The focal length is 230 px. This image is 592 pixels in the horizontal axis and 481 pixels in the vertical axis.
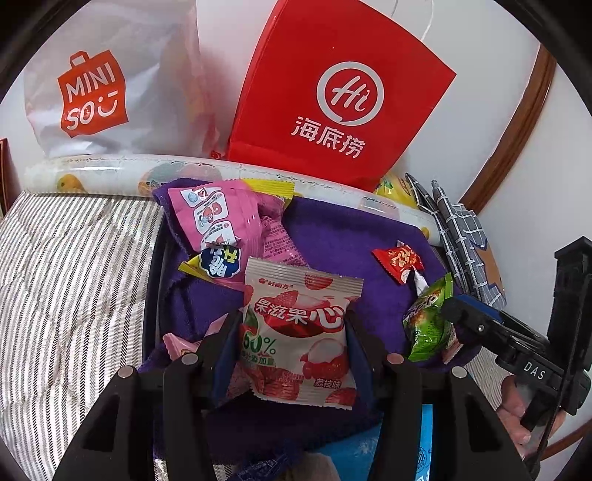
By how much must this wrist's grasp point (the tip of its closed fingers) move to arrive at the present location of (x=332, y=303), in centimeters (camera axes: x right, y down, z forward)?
(2.0, -1.3, -2.4)

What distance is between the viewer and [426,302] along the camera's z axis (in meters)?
0.19

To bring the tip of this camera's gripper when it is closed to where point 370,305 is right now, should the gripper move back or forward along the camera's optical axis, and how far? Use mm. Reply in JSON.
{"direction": "forward", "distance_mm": 81}

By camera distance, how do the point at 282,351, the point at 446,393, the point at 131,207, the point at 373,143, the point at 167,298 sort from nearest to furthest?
the point at 446,393 < the point at 282,351 < the point at 167,298 < the point at 131,207 < the point at 373,143

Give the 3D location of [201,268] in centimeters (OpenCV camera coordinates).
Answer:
(-5.9, 0.8, 14.1)

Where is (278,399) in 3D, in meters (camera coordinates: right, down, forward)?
(-0.006, 0.062, 0.085)

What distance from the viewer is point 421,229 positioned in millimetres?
331

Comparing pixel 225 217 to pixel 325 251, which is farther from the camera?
pixel 325 251

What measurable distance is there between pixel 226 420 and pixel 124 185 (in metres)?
0.21

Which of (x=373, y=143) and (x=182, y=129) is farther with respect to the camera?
(x=373, y=143)

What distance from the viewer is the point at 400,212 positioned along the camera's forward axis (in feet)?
1.00

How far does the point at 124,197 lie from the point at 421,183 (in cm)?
60.2

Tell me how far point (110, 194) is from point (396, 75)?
1.121 ft

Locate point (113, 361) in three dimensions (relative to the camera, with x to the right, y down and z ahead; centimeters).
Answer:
(-11.5, 6.7, 10.0)

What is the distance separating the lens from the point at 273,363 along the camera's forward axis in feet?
0.30

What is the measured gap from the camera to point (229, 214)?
0.14m

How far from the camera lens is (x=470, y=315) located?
122mm

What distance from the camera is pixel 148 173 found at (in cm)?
16.8

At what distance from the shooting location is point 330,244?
246 mm

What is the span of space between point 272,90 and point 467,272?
0.40m

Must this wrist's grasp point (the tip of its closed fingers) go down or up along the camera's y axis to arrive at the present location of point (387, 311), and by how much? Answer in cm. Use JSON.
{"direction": "down", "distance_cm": 2.1}

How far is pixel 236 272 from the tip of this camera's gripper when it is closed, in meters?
0.05

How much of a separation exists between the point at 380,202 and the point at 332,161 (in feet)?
0.28

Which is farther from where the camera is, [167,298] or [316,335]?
[167,298]

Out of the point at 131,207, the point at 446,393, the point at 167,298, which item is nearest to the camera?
the point at 446,393

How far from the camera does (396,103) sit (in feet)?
0.70

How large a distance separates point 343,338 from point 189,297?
10.8 centimetres
